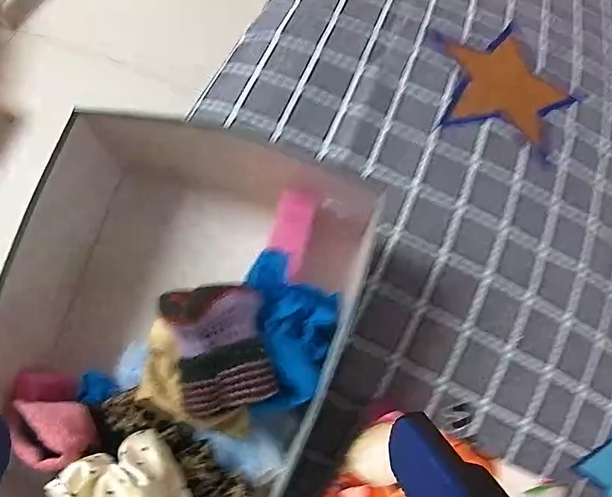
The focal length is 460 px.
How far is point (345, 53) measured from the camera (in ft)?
1.248

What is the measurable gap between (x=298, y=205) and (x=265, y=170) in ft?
0.103

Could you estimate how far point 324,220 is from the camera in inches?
11.64

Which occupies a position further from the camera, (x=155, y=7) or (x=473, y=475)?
(x=155, y=7)

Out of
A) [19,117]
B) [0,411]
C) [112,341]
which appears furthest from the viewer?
[19,117]

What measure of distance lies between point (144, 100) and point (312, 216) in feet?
3.020

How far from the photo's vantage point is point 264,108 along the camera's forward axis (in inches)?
14.45

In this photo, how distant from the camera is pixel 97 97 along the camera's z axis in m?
1.055

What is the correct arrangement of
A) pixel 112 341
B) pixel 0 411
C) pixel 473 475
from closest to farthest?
1. pixel 473 475
2. pixel 0 411
3. pixel 112 341

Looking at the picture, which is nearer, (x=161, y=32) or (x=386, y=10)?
(x=386, y=10)

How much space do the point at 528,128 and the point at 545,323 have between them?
0.164 m

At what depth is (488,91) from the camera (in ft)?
1.224

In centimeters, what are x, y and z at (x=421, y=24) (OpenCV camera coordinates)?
(11.9, -20.9, 39.0)

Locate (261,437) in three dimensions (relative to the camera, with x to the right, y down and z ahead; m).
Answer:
(-0.024, 0.115, 0.265)

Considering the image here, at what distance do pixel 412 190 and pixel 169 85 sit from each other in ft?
2.939

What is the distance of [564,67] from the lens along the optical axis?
1.248ft

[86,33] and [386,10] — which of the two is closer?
[386,10]

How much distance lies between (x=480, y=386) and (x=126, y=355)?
25.6 centimetres

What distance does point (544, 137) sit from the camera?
1.187 ft

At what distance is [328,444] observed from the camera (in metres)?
0.305

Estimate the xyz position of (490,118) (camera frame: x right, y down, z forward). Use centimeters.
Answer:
(16.4, -11.1, 36.7)

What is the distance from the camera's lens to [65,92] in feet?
3.486
